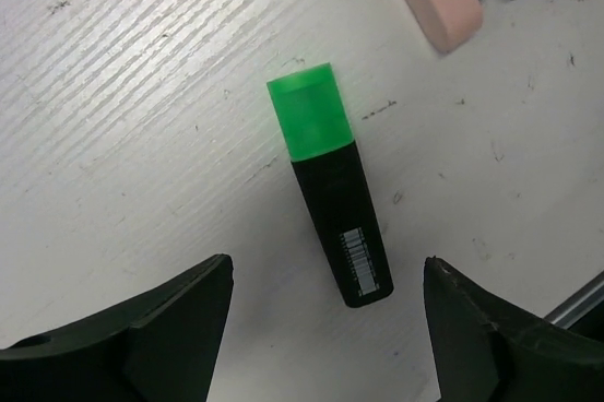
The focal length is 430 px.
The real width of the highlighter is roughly 27 millimetres.
